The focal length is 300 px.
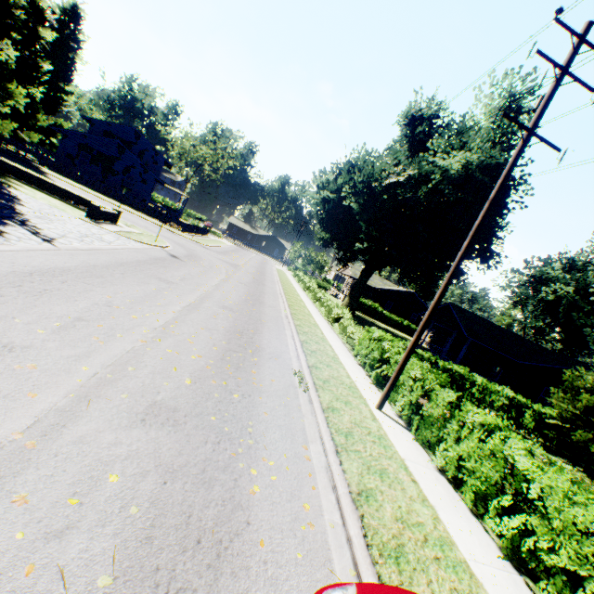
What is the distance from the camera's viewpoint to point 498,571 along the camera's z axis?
4.76 meters

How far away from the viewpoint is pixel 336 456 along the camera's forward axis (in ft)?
18.7

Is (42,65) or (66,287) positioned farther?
(42,65)

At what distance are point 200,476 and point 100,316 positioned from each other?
4.69 meters

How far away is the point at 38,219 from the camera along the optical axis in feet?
39.4

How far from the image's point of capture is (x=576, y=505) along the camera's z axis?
4.74 meters

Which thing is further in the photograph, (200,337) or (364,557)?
(200,337)

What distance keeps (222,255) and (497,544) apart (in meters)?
29.9

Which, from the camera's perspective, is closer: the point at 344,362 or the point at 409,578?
the point at 409,578

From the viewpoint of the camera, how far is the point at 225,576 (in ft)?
9.79

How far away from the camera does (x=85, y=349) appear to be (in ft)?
17.8

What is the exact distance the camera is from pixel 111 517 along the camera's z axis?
3010 millimetres

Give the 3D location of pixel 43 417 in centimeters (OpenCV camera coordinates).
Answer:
(-318, 151, 372)

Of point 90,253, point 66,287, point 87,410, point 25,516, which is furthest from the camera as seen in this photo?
point 90,253

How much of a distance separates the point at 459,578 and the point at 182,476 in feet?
13.7

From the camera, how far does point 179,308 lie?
386 inches

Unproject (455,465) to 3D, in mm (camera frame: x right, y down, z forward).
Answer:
(3626, 3860, 6805)

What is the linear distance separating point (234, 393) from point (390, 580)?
3.96 m

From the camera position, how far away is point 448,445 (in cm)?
747

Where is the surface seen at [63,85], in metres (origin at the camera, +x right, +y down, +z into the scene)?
(-41.43, -37.48, 52.72)

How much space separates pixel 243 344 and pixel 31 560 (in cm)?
701

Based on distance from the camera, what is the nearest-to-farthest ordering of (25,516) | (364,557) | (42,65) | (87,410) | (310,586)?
(25,516) < (310,586) < (364,557) < (87,410) < (42,65)

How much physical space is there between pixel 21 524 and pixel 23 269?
6839mm
